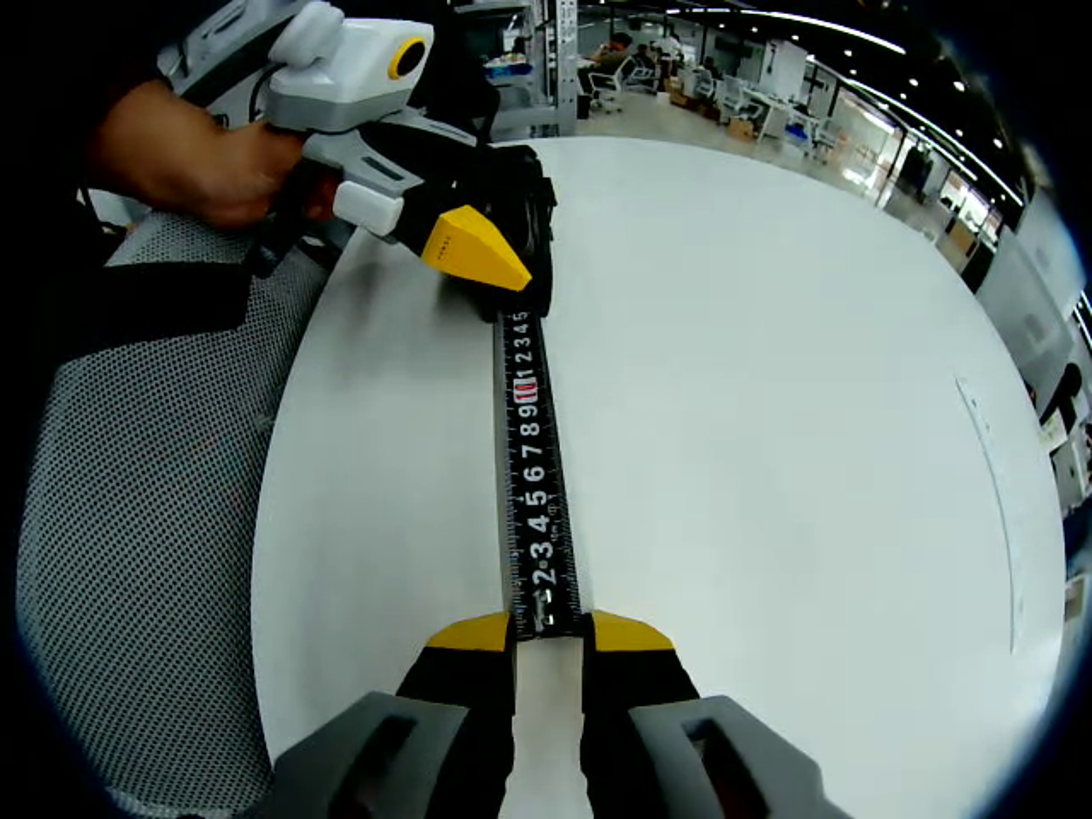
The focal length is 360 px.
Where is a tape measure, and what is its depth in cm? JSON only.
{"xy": [543, 587], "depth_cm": 11.1}
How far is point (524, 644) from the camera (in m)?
0.122
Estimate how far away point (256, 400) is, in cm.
18.6
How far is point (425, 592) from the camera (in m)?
0.131
